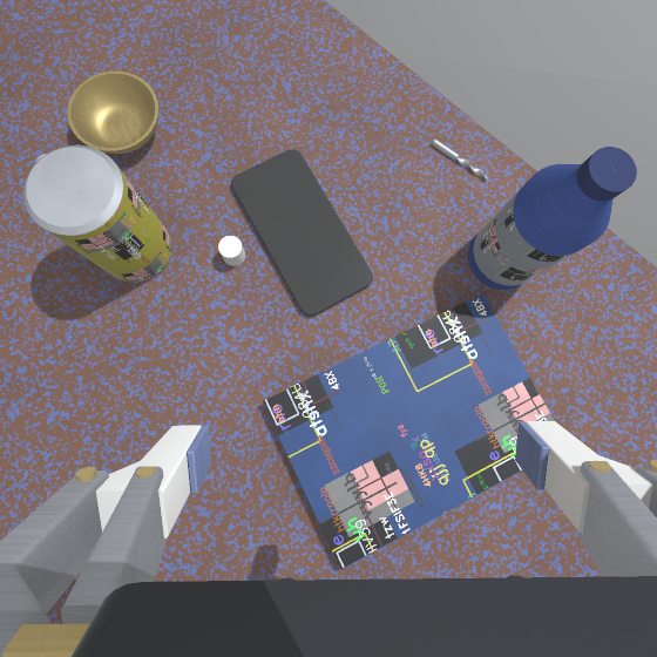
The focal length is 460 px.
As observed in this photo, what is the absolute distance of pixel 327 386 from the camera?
15.71 inches

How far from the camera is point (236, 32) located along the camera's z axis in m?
0.47

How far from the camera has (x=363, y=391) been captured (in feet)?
1.31

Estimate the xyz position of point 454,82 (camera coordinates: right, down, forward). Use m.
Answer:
(0.236, -0.460, 0.855)

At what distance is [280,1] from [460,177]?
0.27 metres

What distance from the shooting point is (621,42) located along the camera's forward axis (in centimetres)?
60.4

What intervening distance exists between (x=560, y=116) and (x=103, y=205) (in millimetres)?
746

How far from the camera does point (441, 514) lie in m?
0.39

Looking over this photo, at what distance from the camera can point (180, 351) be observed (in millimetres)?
412

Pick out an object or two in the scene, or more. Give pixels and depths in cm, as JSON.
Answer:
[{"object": "bowl", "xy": [114, 112], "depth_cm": 44.6}, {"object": "bottle", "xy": [550, 218], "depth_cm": 31.4}, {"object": "cylinder", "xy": [231, 250], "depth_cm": 40.6}, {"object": "book", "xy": [407, 428], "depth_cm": 39.6}, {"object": "can", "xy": [96, 212], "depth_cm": 30.5}, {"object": "phone", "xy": [302, 232], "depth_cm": 42.9}]

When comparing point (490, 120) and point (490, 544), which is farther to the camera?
point (490, 120)

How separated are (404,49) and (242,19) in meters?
0.52

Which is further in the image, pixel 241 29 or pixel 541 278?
pixel 241 29

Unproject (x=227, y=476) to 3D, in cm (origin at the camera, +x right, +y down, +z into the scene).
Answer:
(-8.8, 12.8, 39.5)

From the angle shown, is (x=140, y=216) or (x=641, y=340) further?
(x=641, y=340)

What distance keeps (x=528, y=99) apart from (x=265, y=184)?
57.6cm

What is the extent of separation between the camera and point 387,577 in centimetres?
38.7

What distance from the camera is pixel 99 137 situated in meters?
0.44
